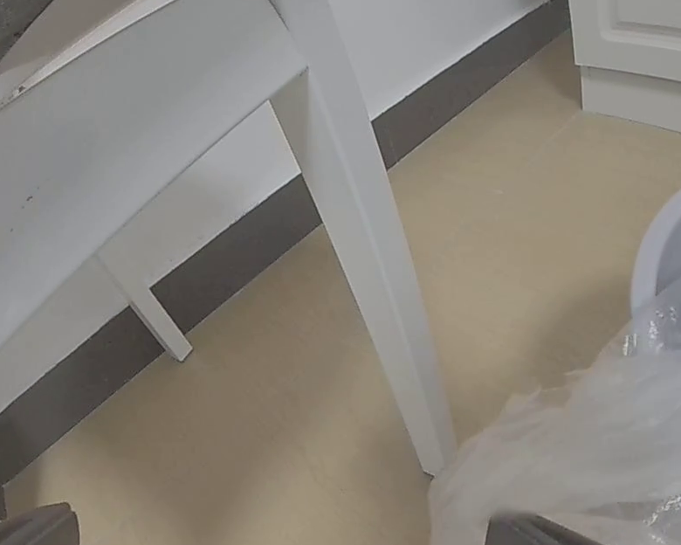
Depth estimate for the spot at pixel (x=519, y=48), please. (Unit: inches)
Around 34.8 in
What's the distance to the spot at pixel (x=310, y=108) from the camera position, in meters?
Around 0.157 m
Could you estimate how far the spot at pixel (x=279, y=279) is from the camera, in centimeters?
Around 64.0 cm
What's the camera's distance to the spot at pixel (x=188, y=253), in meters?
Around 0.579 m
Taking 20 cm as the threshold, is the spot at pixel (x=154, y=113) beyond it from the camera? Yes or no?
No
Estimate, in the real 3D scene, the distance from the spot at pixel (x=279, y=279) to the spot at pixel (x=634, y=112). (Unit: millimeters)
Around 616 mm
